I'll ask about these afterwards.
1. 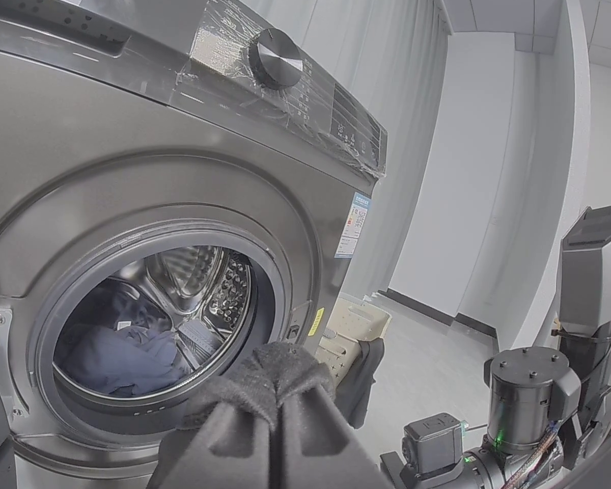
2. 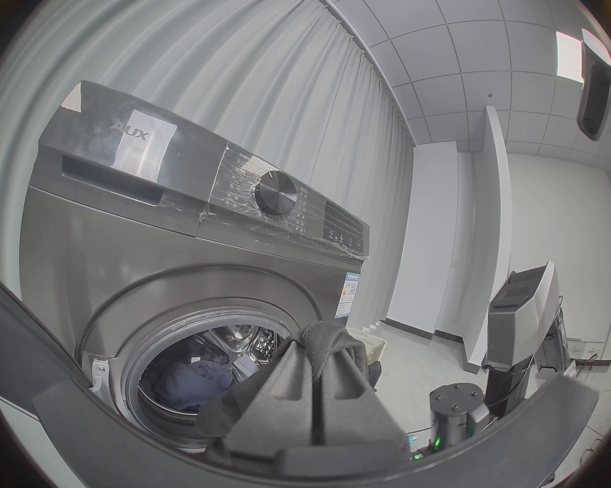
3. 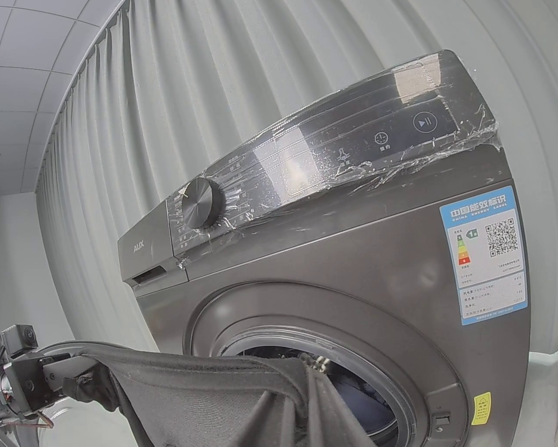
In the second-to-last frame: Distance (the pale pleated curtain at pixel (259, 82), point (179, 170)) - 0.91 m
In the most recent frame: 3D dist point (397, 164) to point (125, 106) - 1.62 m
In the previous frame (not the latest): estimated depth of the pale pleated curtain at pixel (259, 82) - 0.67 m
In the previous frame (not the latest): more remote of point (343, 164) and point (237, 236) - Point (343, 164)
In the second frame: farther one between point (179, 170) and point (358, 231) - Point (358, 231)
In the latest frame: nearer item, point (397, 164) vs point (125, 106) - Point (397, 164)
